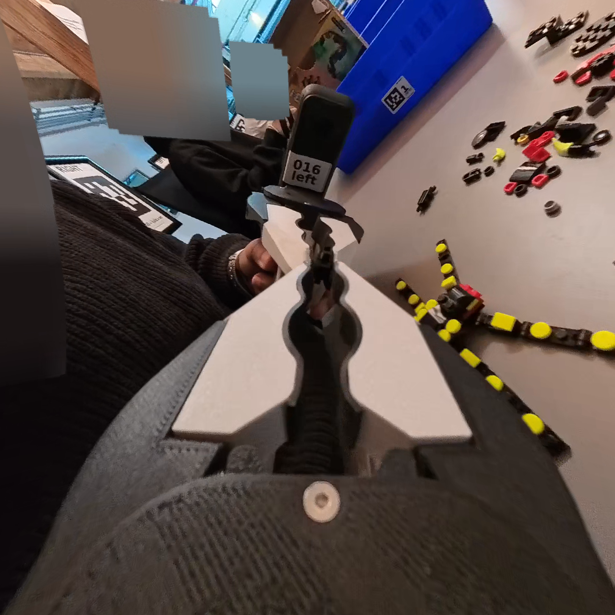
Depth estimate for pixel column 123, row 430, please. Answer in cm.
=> 6.8 cm
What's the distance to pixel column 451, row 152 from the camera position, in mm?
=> 292 mm
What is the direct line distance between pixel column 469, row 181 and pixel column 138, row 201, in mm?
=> 937 mm
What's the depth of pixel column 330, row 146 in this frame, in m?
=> 0.248 m
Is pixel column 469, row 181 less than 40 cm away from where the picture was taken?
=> Yes
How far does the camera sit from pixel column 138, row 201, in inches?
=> 35.7 in
